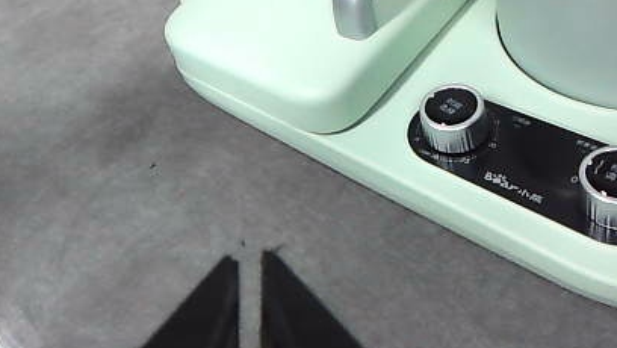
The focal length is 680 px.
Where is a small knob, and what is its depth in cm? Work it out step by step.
Pixel: (454, 117)
Endpoints: (443, 87), (465, 152)
Apparent size = √((465 - 443)² + (152 - 87)²) = 69 px
True size ≈ 3.6 cm
Depth = focal length · true size / apparent size = 680 · 3.6 / 69 = 35.5 cm
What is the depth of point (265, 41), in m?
0.425
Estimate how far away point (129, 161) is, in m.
0.522
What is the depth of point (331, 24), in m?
0.411
